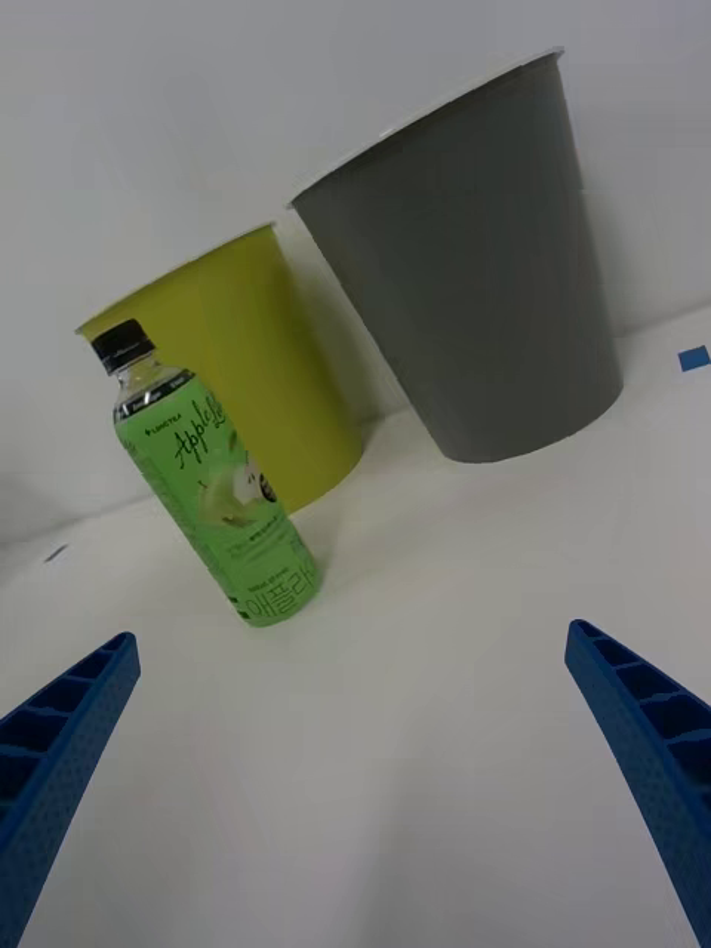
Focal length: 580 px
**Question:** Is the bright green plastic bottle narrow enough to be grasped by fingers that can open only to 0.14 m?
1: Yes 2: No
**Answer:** 1

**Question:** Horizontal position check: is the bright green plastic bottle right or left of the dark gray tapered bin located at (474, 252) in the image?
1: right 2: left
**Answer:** 2

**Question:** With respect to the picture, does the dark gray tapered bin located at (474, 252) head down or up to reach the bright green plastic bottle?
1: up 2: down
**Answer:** 2

